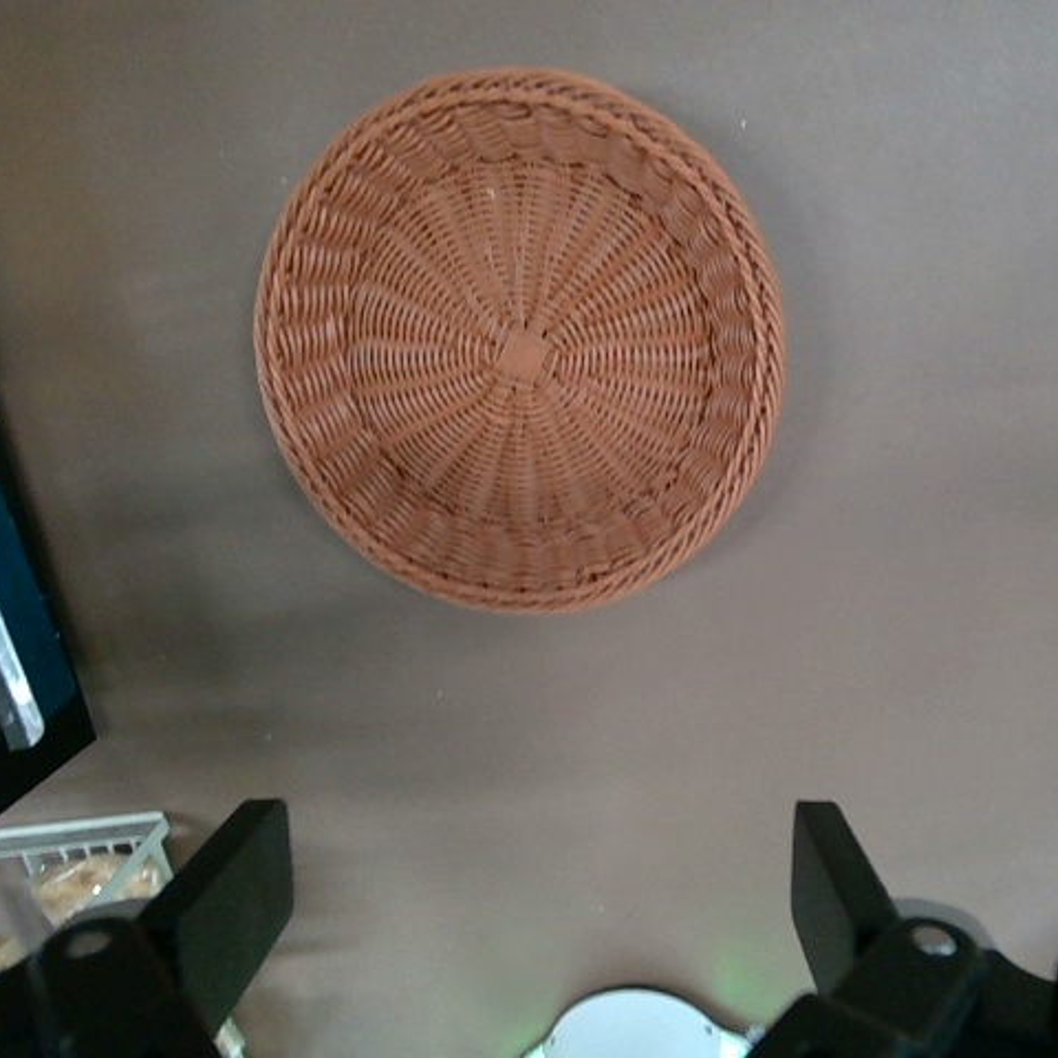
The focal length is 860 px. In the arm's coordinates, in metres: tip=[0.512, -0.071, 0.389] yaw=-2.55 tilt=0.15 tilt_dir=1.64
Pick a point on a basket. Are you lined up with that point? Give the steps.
Basket: pixel (521, 318)
Spot straight below the gripper: (633, 448)
Gap right in the picture ≈ -0.065 m
Gap up in the picture ≈ 0.077 m
Picture right, in the arm's axes = (cos(yaw), sin(yaw)) = (cos(-2.55), sin(-2.55)) = (-0.830, -0.558)
Picture up, in the arm's axes = (-sin(yaw), cos(yaw)) = (0.558, -0.830)
Move = gap right · picture right + gap up · picture up = -0.065 · (-0.830, -0.558) + 0.077 · (0.558, -0.830) = (0.097, -0.028) m
Goal = tip + move = (0.512, -0.071) + (0.097, -0.028) = (0.609, -0.099) m
Length of the move = √(0.097² + (-0.028)²) = 0.101 m
Lined up (within 0.02 m)? 0.101 ≥ 0.02, so no
